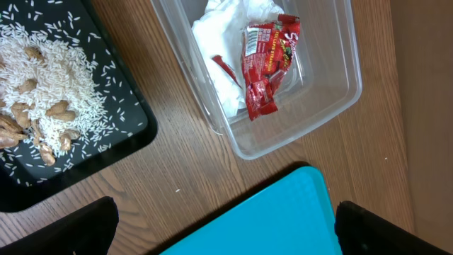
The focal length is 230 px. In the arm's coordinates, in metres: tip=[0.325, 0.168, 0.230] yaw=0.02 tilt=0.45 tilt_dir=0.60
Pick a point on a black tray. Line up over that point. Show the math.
Black tray: at (41, 181)
Where the gripper would land: (161, 117)
Gap right in the picture ≈ -0.144 m
Gap up in the picture ≈ -0.070 m
Picture right, in the arm's axes = (cos(yaw), sin(yaw)) = (cos(0.02), sin(0.02)) = (1.000, 0.020)
Picture up, in the arm's axes = (-sin(yaw), cos(yaw)) = (-0.020, 1.000)
Move = gap right × picture right + gap up × picture up = -0.144 × (1.000, 0.020) + (-0.070) × (-0.020, 1.000) = (-0.143, -0.073) m
Goal = tip + move = (0.325, 0.168) + (-0.143, -0.073) = (0.182, 0.095) m
Length of the move = √((-0.143)² + (-0.073)²) = 0.161 m
Lined up to begin with (within 0.02 m)? 0.161 ≥ 0.02, so no
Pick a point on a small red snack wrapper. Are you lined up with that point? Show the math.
Small red snack wrapper: at (271, 38)
Where the gripper would land: (161, 117)
Gap right in the picture ≈ 0.120 m
Gap up in the picture ≈ 0.100 m
Picture right, in the arm's axes = (cos(yaw), sin(yaw)) = (cos(0.02), sin(0.02)) = (1.000, 0.020)
Picture up, in the arm's axes = (-sin(yaw), cos(yaw)) = (-0.020, 1.000)
Move = gap right × picture right + gap up × picture up = 0.120 × (1.000, 0.020) + 0.100 × (-0.020, 1.000) = (0.118, 0.102) m
Goal = tip + move = (0.325, 0.168) + (0.118, 0.102) = (0.443, 0.270) m
Length of the move = √(0.118² + 0.102²) = 0.156 m
Lined up (within 0.02 m)? 0.156 ≥ 0.02, so no
